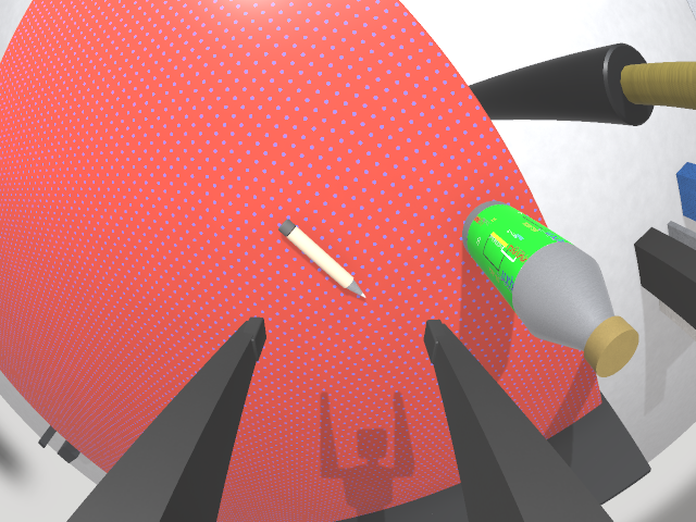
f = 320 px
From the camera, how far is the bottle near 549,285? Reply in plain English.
In this image, the depth of the bottle near 549,285 is roughly 0.153m.

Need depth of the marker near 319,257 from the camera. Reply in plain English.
Measured from the camera, the marker near 319,257 is 0.287m away.

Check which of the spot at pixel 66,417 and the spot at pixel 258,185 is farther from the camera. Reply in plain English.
Between the spot at pixel 66,417 and the spot at pixel 258,185, the more distant from the lens is the spot at pixel 66,417.

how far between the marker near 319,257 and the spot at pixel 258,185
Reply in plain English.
In the real scene, the marker near 319,257 and the spot at pixel 258,185 are separated by 0.086m, point to point.

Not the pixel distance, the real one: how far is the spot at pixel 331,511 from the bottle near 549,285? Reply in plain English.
The direct distance between the spot at pixel 331,511 and the bottle near 549,285 works out to 0.666m.

